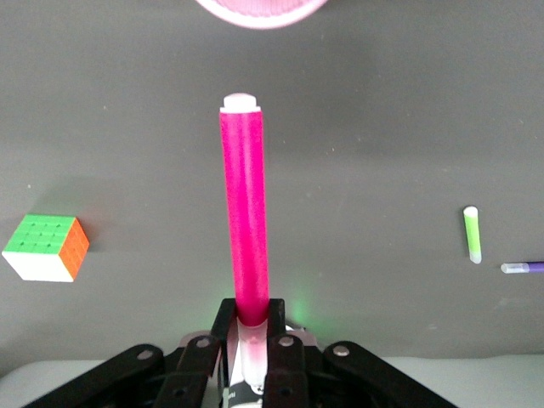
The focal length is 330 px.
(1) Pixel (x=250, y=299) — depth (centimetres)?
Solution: about 14.1 centimetres
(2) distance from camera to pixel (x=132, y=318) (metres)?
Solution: about 0.646 metres
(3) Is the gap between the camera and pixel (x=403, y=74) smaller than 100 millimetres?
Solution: nope
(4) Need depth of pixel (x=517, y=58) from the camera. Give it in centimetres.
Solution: about 28.1 centimetres
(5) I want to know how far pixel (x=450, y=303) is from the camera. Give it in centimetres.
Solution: about 62.8 centimetres
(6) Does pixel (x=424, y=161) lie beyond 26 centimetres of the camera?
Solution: yep
